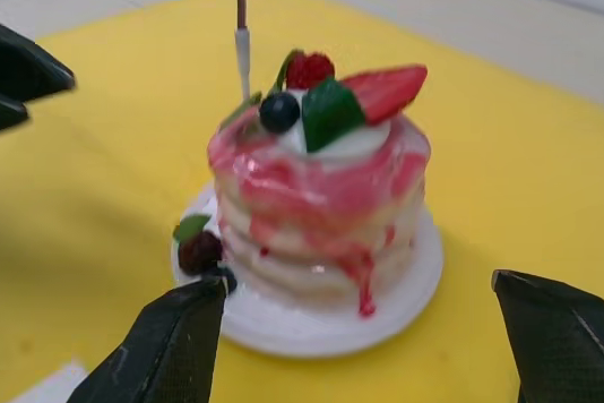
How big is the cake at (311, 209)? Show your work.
Actual span ≈ 9.3 cm
Endpoints: (300, 304), (330, 60)
Apparent span = √((330 - 300)² + (304 - 60)²) = 246 px
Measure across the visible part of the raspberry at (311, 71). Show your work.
Actual span ≈ 1.8 cm
Endpoints: (286, 71), (334, 71)
Apparent span = 334 - 286 = 48 px
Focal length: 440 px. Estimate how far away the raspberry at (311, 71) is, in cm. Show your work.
Distance from the camera = focal length · actual span / apparent span = 440 · 1.8 / 48 = 16.5 cm
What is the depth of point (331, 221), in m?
0.149
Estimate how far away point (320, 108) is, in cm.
14.3
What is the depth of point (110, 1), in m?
0.484
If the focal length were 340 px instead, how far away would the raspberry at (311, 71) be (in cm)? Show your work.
Distance from the camera = focal length · actual span / apparent span = 340 · 1.8 / 48 = 12.8 cm
